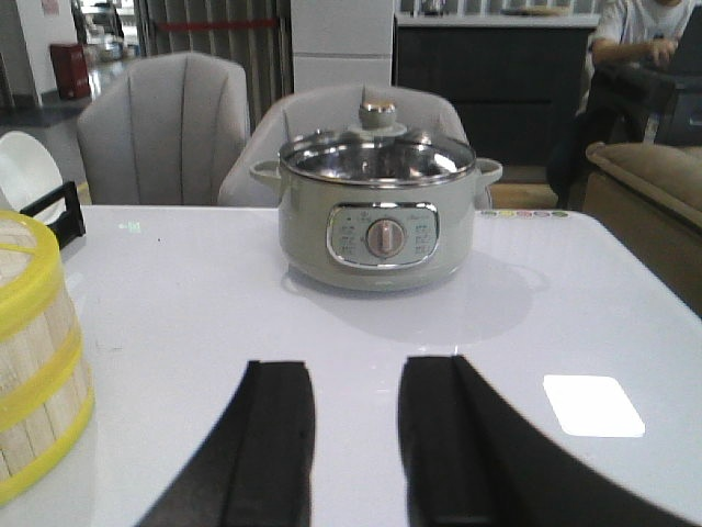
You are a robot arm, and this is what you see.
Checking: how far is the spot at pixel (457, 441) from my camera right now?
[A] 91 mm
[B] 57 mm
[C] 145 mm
A
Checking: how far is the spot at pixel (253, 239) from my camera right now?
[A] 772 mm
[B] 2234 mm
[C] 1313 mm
A
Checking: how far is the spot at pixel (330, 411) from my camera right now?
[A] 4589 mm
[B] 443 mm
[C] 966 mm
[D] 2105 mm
B
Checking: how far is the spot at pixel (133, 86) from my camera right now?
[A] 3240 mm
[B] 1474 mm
B
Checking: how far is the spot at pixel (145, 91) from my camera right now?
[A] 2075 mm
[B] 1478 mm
B
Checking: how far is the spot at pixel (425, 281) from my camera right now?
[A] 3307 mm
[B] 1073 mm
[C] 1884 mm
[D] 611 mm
D
